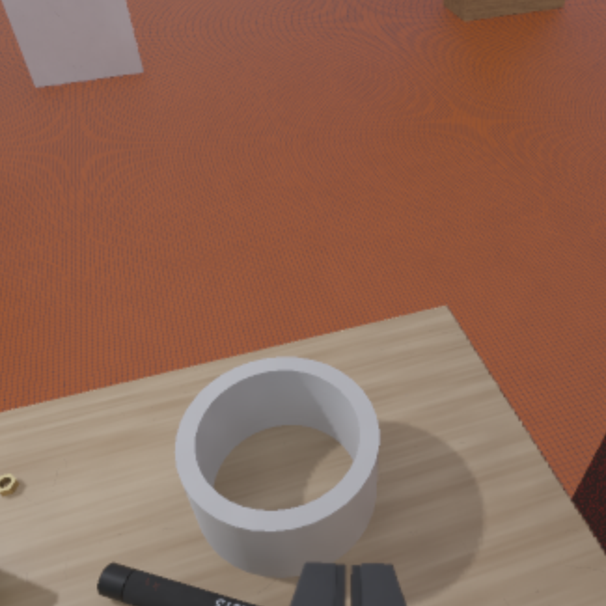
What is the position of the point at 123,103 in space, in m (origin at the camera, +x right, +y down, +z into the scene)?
(-0.709, -0.793, 2.440)

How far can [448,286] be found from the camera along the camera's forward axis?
1.553m

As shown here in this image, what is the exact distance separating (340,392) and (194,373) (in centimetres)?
11.3

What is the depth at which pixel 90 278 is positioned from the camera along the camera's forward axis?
1663 mm

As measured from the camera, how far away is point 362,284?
5.180 feet

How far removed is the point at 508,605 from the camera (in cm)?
25.6

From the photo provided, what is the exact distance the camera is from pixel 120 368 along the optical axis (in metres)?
1.419

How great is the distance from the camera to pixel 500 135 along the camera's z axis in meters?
2.107

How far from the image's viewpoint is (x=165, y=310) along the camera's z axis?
1.553m

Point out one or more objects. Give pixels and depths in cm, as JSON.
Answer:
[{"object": "marker", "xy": [187, 603], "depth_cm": 25.5}, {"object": "nut", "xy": [6, 480], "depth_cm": 31.9}]

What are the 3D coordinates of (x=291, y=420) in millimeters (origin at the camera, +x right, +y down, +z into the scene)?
(-6, 66, 331)

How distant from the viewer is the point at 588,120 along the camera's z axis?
2152mm
